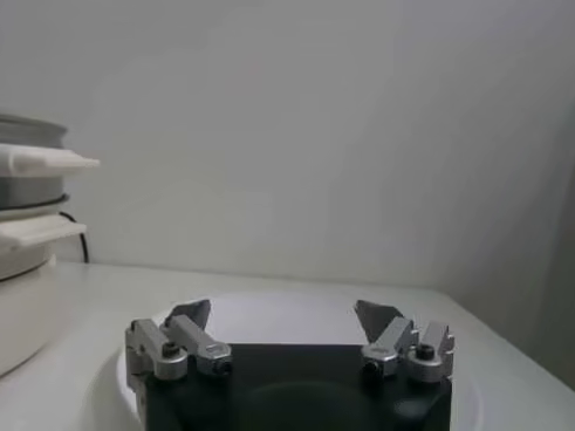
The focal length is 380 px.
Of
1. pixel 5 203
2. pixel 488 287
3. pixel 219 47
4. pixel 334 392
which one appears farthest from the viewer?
pixel 488 287

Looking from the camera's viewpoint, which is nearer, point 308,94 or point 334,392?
point 334,392

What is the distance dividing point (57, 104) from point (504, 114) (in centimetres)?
75.0

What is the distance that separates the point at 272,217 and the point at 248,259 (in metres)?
0.086

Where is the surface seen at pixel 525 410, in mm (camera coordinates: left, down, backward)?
(-213, 175, -353)

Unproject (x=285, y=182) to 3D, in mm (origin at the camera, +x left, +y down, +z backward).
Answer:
(5, -57, -658)

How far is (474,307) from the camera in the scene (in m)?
0.706

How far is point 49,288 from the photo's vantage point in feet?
1.180

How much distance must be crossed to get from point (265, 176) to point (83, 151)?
1.036ft

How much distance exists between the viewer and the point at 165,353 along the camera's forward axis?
0.460 ft

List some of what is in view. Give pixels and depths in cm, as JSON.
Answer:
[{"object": "plate", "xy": [274, 307], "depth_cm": 49.8}]

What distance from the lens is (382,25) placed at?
62.3 centimetres

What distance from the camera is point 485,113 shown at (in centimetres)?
65.2

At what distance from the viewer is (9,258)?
297 mm

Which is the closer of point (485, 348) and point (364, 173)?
point (485, 348)

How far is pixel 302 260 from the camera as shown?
2.231 feet

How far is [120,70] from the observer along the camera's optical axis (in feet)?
2.041

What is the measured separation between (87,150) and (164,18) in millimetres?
256
